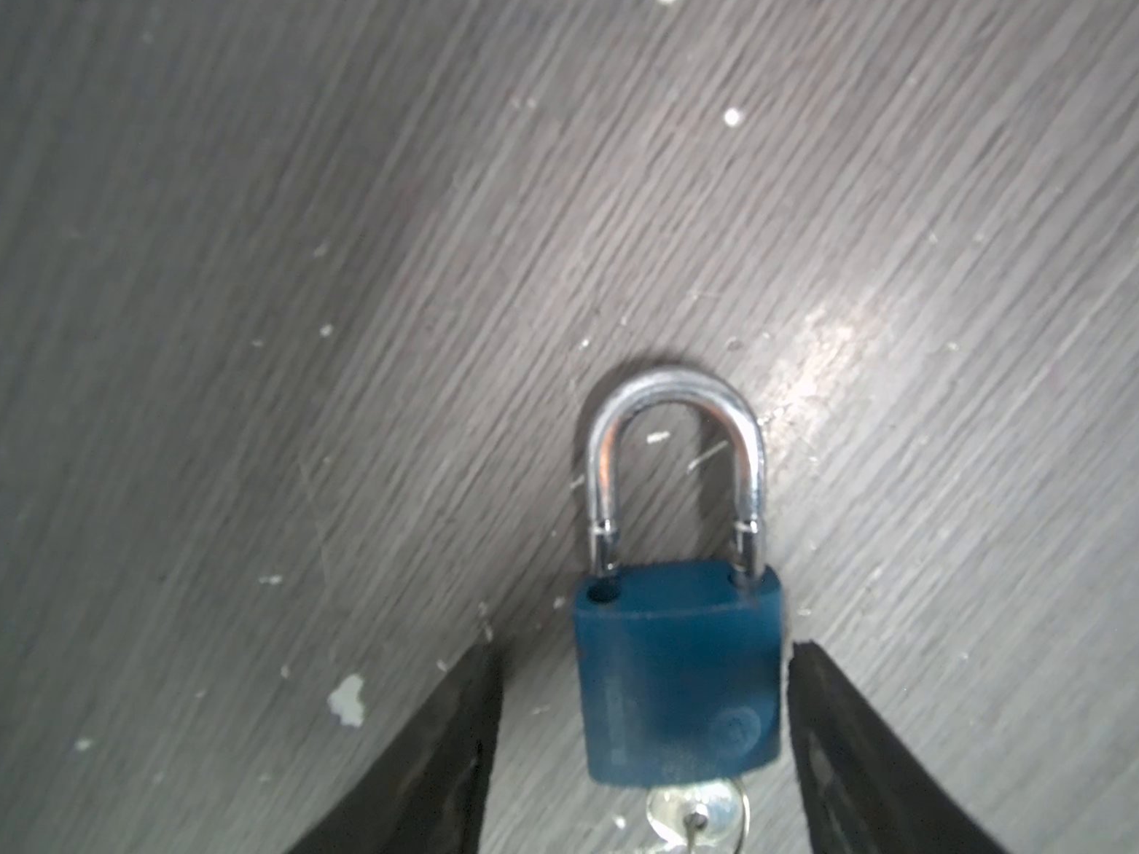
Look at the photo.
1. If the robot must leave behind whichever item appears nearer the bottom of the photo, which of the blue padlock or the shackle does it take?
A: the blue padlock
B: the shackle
B
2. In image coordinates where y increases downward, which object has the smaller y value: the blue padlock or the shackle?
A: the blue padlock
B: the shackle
B
